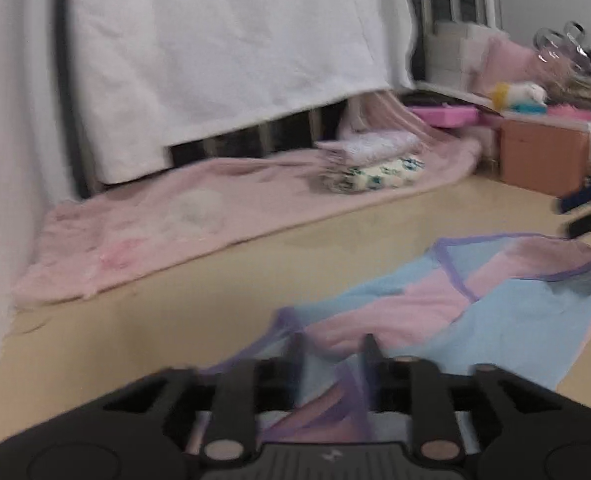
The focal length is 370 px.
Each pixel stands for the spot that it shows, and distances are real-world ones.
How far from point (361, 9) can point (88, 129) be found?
66.0cm

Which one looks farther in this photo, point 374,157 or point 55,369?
point 374,157

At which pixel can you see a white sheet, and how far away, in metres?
(235, 22), 0.673 metres

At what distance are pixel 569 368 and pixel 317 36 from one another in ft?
2.56

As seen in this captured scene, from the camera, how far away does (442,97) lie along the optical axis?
0.84m

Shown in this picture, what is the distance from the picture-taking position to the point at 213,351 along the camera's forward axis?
0.30 metres

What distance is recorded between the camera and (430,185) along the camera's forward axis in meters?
0.65

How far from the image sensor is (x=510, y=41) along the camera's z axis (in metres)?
0.69

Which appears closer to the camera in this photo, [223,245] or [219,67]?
[223,245]

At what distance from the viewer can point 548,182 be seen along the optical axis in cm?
56.2

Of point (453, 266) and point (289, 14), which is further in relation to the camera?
point (289, 14)

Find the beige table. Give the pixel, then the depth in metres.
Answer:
(161, 319), 0.358 metres

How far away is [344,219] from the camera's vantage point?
1.816 ft

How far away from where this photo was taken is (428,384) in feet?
0.27

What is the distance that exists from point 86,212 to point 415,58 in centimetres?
93.3

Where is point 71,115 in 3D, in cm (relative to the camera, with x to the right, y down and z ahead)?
(-52.5, -28.9, 70.1)

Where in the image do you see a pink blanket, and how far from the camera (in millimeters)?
(176, 235), 525 millimeters

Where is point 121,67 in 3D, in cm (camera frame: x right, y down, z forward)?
(-33.6, -32.6, 58.5)

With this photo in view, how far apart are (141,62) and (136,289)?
1.486 ft

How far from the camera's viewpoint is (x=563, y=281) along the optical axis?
0.31 m
